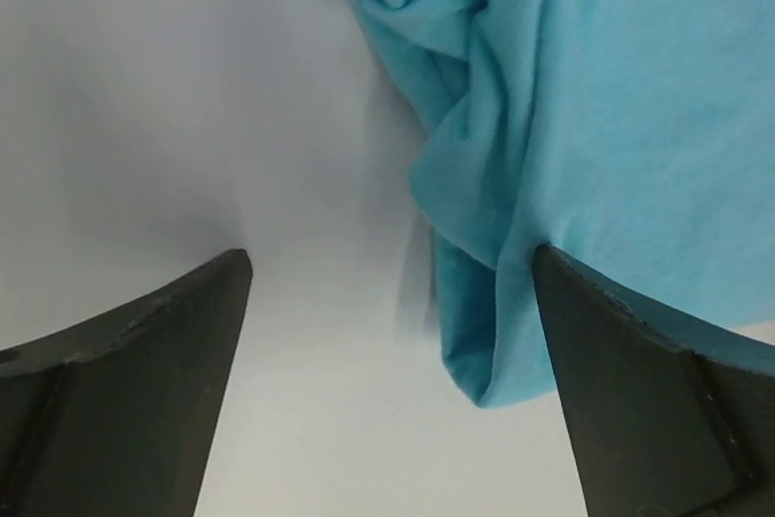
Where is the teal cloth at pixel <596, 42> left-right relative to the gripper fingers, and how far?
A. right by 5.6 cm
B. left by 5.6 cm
A. right by 5.6 cm
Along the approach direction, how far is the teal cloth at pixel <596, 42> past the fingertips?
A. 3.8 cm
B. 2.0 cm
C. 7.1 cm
A. 3.8 cm
